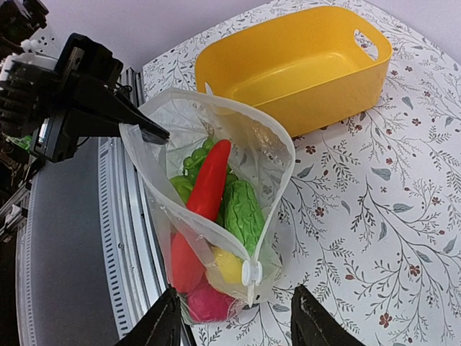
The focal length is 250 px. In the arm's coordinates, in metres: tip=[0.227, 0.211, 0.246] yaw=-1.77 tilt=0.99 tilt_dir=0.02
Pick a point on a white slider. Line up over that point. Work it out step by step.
White slider: pixel (251, 274)
Spot straight below the gripper: (292, 294)
Error right in the image ≈ -0.022 m
Error up in the image ≈ 0.020 m
Image right, in the arm's axes = (cos(yaw), sin(yaw)) = (cos(-1.77), sin(-1.77)) = (-0.198, -0.980)
Image up, in the arm's axes = (-sin(yaw), cos(yaw)) = (0.980, -0.198)
Move = error right × image right + error up × image up = -0.022 × (-0.198, -0.980) + 0.020 × (0.980, -0.198) = (0.024, 0.018) m
Target = tip + move = (0.227, 0.211) + (0.024, 0.018) = (0.251, 0.229) m
Length of the move = √(0.024² + 0.018²) = 0.030 m
Lined up already (within 0.02 m)? 0.030 ≥ 0.02, so no
